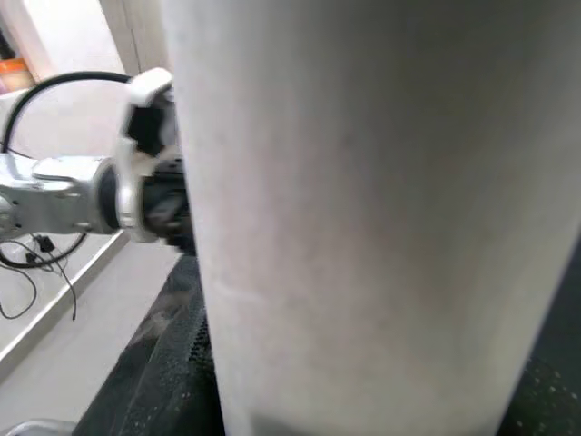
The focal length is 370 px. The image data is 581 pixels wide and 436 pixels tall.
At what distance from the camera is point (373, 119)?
0.138 feet

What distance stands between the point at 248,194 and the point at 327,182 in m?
0.012

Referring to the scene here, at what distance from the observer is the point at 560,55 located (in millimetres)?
40

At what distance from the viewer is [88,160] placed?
0.268 metres

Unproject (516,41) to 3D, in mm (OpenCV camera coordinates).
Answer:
(25, -19, 39)

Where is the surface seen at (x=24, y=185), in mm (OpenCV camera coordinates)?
(-188, -21, 262)

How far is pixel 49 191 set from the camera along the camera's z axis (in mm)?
261

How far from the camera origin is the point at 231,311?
60 millimetres

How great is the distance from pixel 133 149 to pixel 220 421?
19.6 cm

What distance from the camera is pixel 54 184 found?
26.3cm

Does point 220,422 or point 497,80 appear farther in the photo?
point 220,422

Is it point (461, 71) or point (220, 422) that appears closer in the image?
point (461, 71)

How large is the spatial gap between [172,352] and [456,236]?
0.164 feet

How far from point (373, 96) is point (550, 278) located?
0.130 ft

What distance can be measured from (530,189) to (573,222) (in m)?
0.012

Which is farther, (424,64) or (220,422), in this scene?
(220,422)

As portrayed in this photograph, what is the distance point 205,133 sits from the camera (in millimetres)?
52

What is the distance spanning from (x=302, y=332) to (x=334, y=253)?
1.4 centimetres

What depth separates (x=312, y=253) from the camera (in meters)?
0.050

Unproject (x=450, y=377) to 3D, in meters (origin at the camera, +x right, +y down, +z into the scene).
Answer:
(0.025, 0.025, 0.056)

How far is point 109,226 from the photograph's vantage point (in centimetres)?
26.7
